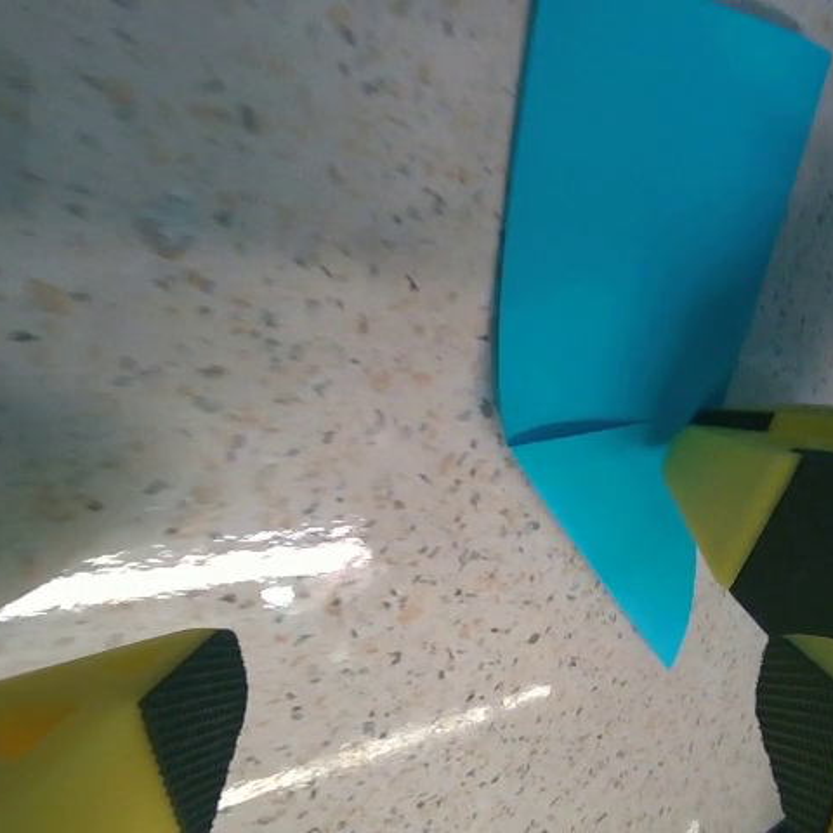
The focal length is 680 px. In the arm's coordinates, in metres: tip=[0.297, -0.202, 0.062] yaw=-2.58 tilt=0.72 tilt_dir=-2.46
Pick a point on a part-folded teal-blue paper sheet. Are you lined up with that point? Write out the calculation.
Part-folded teal-blue paper sheet: pixel (667, 111)
Where the gripper would land, going straight down: (325, 515)
Offset right in the picture ~ 0.092 m
Offset up in the picture ~ 0.072 m
Picture right, in the arm's axes = (cos(yaw), sin(yaw)) = (cos(-2.58), sin(-2.58)) = (-0.846, -0.533)
Picture up, in the arm's axes = (-sin(yaw), cos(yaw)) = (0.533, -0.846)
Move = offset right * picture right + offset up * picture up = 0.092 * (-0.846, -0.533) + 0.072 * (0.533, -0.846) = (-0.039, -0.110) m
Target = tip + move = (0.297, -0.202) + (-0.039, -0.110) = (0.258, -0.312) m
Length of the move = sqrt((-0.039)**2 + (-0.110)**2) = 0.117 m
Lined up (within 0.02 m)? 0.117 >= 0.02, so no
